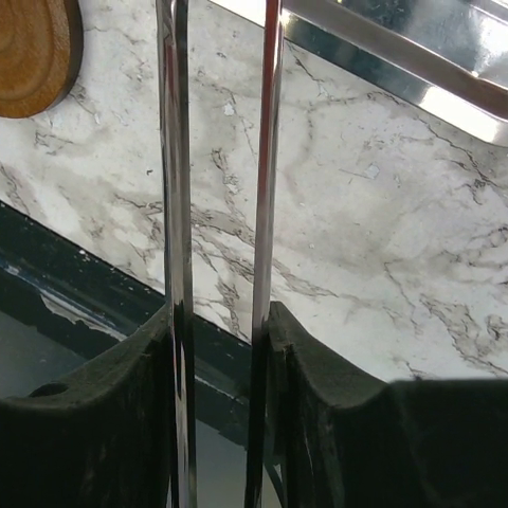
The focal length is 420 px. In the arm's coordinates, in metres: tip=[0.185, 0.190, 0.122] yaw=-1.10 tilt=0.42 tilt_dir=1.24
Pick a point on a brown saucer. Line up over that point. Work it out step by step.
Brown saucer: at (8, 55)
Spot straight below the gripper: (283, 186)
Error right in the image ≈ -0.156 m
Error up in the image ≈ 0.064 m
Image right, in the arm's axes = (cos(yaw), sin(yaw)) = (cos(-1.10), sin(-1.10)) = (0.454, -0.891)
Image up, in the arm's axes = (-sin(yaw), cos(yaw)) = (0.891, 0.454)
Move = error right · image right + error up · image up = -0.156 · (0.454, -0.891) + 0.064 · (0.891, 0.454) = (-0.014, 0.168) m
Target = tip + move = (0.185, 0.190) + (-0.014, 0.168) = (0.171, 0.358) m
Distance to move = √((-0.014)² + 0.168²) = 0.169 m
Lined up before moving (within 0.02 m)? 0.169 ≥ 0.02, so no
